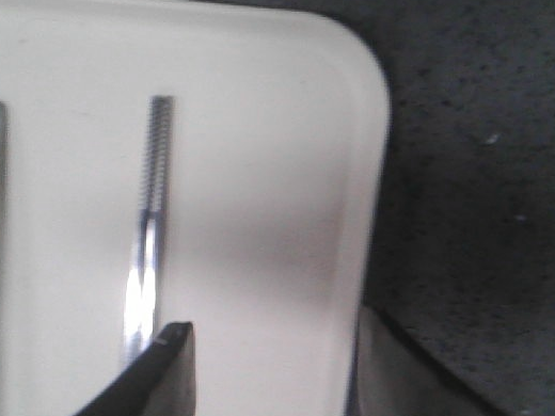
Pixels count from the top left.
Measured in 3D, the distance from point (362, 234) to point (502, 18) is 92 mm.
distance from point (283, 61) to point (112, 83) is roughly 61 mm
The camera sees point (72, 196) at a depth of 189 mm.
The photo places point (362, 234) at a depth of 184 mm.
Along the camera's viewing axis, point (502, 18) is 191 mm out.
